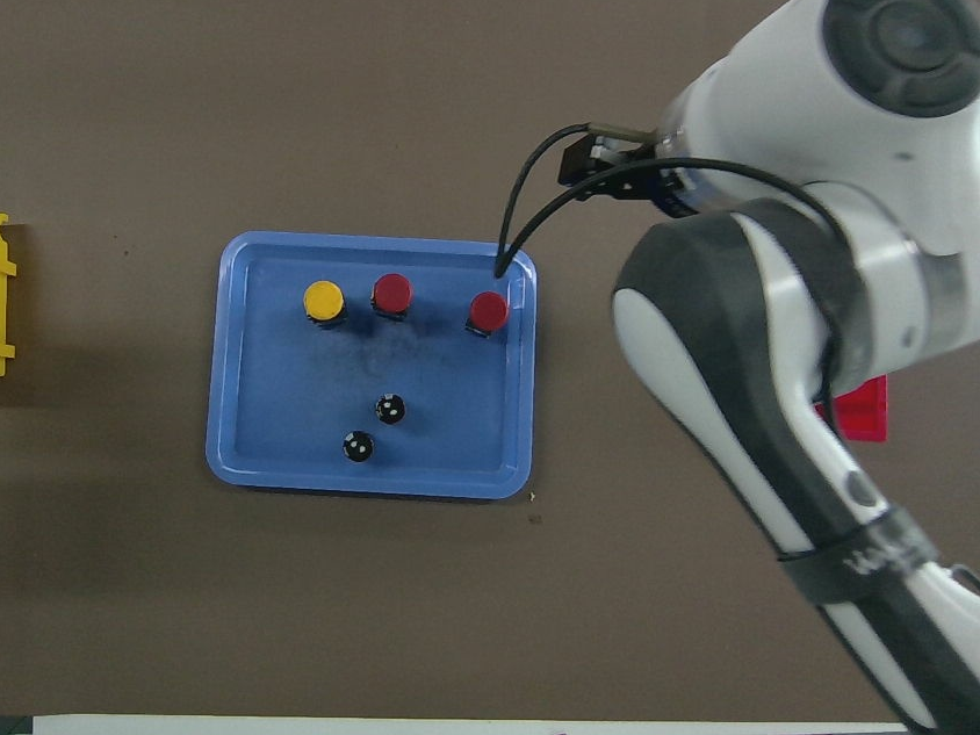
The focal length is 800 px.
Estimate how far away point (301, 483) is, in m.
0.811
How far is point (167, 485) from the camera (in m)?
0.839
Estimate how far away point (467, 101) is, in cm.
88.7
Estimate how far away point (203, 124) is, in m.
0.884
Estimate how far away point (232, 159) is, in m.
0.881
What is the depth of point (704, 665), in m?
0.814
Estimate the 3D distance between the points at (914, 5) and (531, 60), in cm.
61.8
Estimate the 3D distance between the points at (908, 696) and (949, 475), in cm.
65.6
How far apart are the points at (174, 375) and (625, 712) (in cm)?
58.2
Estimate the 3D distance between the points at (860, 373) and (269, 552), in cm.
64.0
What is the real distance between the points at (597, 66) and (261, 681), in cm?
75.1
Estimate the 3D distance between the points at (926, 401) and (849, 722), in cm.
34.0
